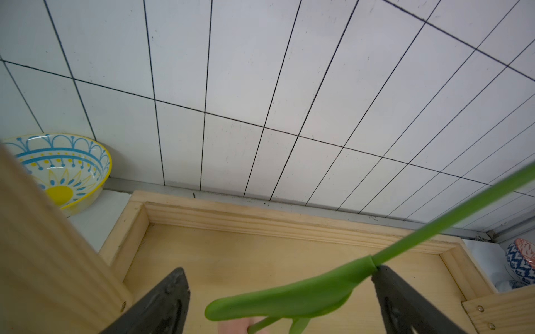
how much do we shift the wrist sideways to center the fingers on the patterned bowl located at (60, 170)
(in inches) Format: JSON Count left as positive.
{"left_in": 10.6}
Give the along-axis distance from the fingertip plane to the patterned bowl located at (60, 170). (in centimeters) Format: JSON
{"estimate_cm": 14.5}
